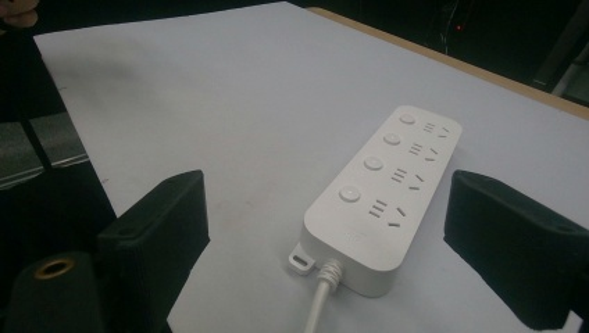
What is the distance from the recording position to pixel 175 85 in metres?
0.387

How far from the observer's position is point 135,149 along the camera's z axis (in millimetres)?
287

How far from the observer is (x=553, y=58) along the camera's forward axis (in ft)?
4.870

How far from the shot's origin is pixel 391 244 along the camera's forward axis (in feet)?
0.606

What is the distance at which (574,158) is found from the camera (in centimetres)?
32.2

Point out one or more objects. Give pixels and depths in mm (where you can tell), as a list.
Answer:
- power strip (382, 193): 218 mm
- cord (320, 297)

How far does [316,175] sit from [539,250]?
0.699 ft

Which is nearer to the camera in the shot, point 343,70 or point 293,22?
point 343,70

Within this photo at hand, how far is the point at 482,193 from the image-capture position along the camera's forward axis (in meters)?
0.080

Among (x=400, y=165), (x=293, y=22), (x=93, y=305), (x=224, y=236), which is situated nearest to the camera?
(x=93, y=305)

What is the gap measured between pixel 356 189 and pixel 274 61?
315mm

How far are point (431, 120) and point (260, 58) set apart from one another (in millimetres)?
281

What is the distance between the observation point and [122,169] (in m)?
0.265

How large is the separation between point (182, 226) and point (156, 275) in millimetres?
15

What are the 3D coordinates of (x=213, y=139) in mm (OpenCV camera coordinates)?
(-82, -27, 307)

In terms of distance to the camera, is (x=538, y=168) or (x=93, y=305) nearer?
(x=93, y=305)

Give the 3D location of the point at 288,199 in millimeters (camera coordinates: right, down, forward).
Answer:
(-5, 27, 251)

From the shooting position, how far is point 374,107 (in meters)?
0.376
